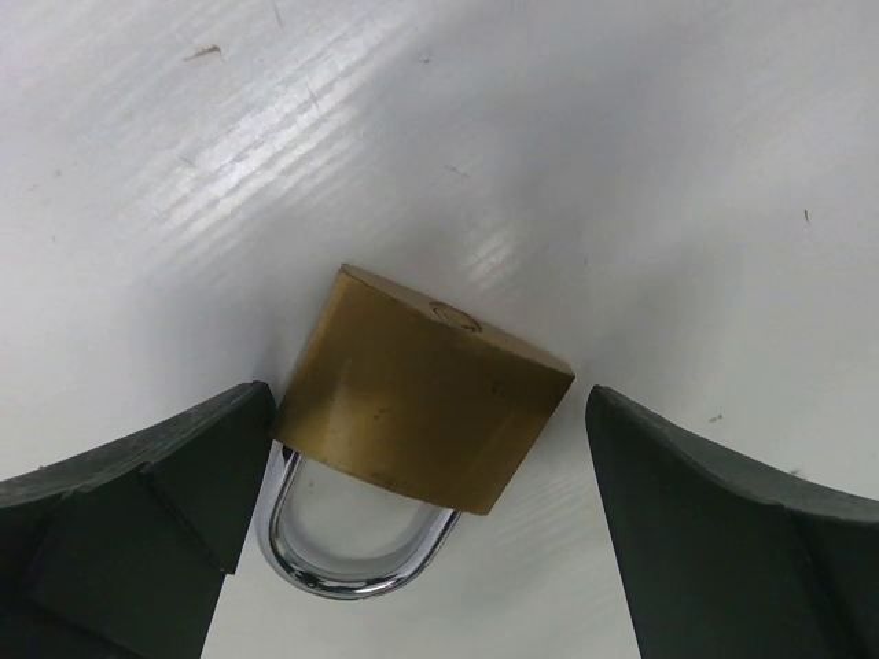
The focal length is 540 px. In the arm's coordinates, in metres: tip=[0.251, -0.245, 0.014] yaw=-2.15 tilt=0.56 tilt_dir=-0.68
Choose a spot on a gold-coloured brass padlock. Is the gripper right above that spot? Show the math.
Gold-coloured brass padlock: at (416, 398)
Spot straight below the gripper: (428, 393)
Gap right in the image ≈ -0.004 m
Gap up in the image ≈ 0.004 m
Image right, in the arm's axes = (cos(yaw), sin(yaw)) = (cos(-2.15), sin(-2.15)) = (-0.547, -0.837)
Image up, in the arm's axes = (-sin(yaw), cos(yaw)) = (0.837, -0.547)
Move = gap right * image right + gap up * image up = -0.004 * (-0.547, -0.837) + 0.004 * (0.837, -0.547) = (0.006, 0.001) m
Goal = tip + move = (0.251, -0.245) + (0.006, 0.001) = (0.257, -0.244) m
Distance to move = sqrt(0.006^2 + 0.001^2) = 0.006 m
Lined up (within 0.02 m)? 0.006 < 0.02, so yes
